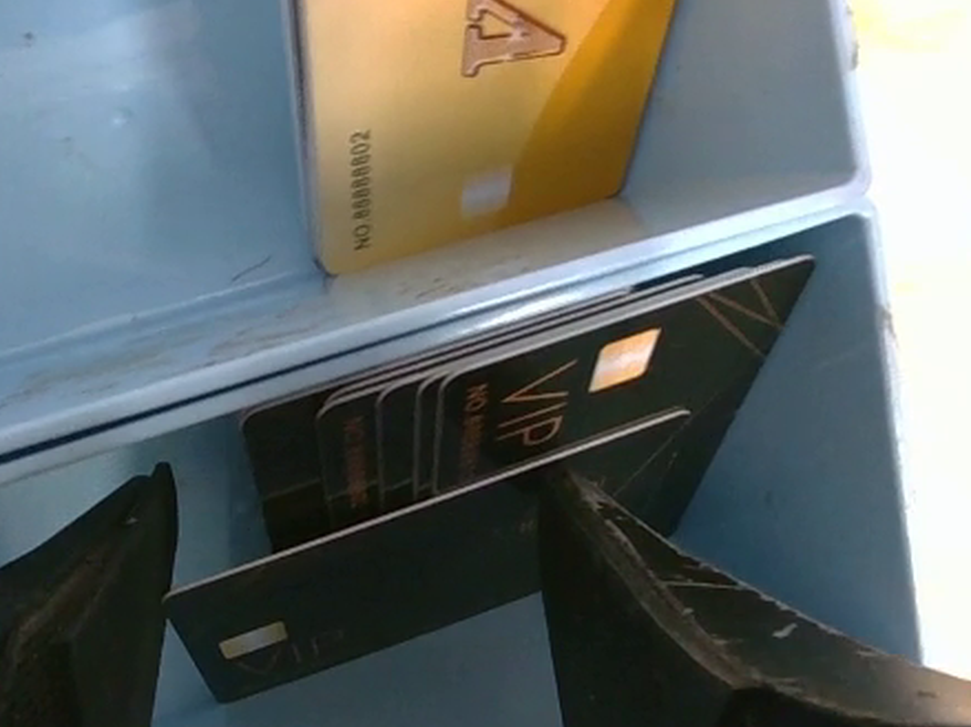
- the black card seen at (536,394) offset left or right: 2.3 cm right
